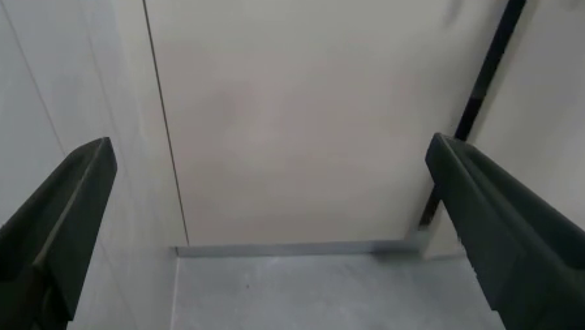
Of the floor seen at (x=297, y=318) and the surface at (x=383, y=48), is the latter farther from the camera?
No
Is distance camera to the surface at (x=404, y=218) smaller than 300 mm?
No
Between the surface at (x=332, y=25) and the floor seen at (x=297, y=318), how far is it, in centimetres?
51.3 cm
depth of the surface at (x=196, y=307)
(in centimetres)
Maybe 74.0 cm.
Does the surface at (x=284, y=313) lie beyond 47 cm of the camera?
Yes
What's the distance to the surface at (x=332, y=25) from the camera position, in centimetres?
Maybe 47.1 cm.
